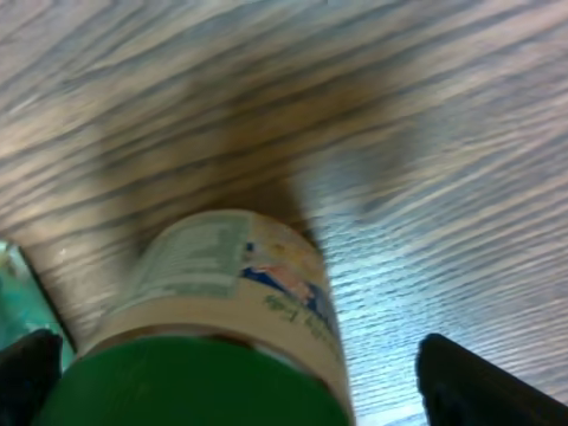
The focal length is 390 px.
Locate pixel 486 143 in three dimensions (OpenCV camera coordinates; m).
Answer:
(0.058, -0.020, 0.116)

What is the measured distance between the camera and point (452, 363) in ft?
0.276

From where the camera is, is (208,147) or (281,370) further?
(208,147)

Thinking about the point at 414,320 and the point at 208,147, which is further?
the point at 414,320

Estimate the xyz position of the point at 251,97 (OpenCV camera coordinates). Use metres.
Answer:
(-0.010, -0.033, 0.111)

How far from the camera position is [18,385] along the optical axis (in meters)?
0.073

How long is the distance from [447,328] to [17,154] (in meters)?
0.159

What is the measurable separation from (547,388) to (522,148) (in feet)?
0.318

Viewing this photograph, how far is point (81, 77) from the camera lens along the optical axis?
0.107m

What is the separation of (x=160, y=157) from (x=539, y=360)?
0.500 ft

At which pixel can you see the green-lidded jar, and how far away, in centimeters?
(230, 266), 8.7 centimeters

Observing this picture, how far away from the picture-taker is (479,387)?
0.247 feet

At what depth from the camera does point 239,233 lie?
4.09 inches

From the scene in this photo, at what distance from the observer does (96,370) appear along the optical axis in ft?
0.207

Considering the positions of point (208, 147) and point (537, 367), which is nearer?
point (208, 147)

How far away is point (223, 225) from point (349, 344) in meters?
0.072

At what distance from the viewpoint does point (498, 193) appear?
0.402 feet

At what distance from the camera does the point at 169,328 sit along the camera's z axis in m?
0.067
